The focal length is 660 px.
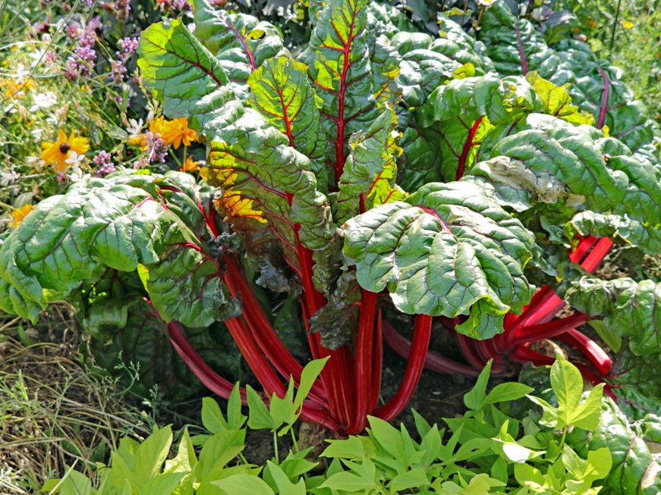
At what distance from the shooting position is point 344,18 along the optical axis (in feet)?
5.87

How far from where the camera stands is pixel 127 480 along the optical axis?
1.52 meters

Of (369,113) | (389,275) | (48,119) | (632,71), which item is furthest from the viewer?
(632,71)

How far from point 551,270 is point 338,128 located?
28.5 inches

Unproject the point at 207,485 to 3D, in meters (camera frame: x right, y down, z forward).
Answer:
(-0.30, 0.58, 1.60)

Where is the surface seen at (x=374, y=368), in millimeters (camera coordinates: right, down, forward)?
(133, 367, 1997)

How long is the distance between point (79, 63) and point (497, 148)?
5.32 feet

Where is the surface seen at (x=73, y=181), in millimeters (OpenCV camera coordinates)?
(-878, -225, 2240)

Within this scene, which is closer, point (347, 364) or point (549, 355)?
point (347, 364)

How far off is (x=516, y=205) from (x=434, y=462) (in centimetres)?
82

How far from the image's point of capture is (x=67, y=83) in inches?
101

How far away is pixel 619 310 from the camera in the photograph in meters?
1.80

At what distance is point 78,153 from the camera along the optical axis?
7.36ft

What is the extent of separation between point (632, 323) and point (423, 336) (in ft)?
1.83

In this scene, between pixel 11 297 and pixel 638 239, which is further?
pixel 638 239

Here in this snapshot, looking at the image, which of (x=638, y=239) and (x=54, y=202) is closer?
(x=54, y=202)

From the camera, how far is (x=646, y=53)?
3.03 meters

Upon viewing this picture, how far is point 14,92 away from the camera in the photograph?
2273 millimetres

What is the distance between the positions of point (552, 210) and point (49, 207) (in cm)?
137

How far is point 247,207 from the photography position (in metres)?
1.84

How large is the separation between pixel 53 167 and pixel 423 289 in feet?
5.01

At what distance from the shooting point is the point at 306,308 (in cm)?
208

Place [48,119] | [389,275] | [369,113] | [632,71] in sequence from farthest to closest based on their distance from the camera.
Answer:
[632,71], [48,119], [369,113], [389,275]
